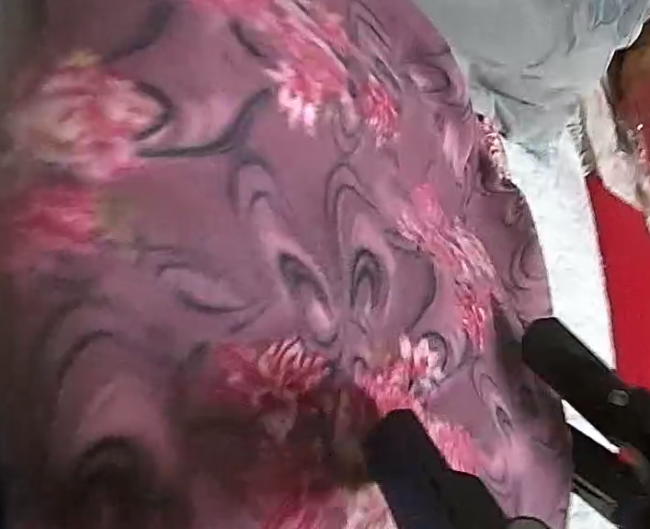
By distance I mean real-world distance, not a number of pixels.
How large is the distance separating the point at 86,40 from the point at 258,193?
1.81 inches

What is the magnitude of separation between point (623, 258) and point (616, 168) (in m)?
0.129

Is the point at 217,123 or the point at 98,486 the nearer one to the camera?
the point at 98,486

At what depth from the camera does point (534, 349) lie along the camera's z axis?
0.201 meters

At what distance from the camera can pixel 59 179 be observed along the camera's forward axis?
89 mm

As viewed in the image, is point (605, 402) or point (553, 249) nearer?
point (605, 402)

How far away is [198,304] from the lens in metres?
0.098

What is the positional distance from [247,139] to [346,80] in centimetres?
4.6

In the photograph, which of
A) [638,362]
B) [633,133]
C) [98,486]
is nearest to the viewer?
[98,486]

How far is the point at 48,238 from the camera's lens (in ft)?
0.282

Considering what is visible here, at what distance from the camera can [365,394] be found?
0.419 feet

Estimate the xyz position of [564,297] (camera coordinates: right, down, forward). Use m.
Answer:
(0.162, 0.021, 0.358)

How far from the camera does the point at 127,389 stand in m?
0.085

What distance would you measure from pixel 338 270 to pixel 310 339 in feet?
0.069

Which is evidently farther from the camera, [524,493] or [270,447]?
[524,493]

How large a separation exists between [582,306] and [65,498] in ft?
1.259

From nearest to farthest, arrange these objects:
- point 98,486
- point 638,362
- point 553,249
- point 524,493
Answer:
point 98,486 → point 524,493 → point 553,249 → point 638,362

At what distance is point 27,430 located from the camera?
3.16 inches

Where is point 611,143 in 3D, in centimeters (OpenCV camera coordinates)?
(38.7, -15.7, 67.3)

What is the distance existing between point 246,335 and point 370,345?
40 millimetres

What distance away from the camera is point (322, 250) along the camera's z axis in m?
0.127

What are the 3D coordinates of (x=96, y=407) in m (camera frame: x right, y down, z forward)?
(-0.035, 0.023, 0.082)

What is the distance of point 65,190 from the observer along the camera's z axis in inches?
3.48
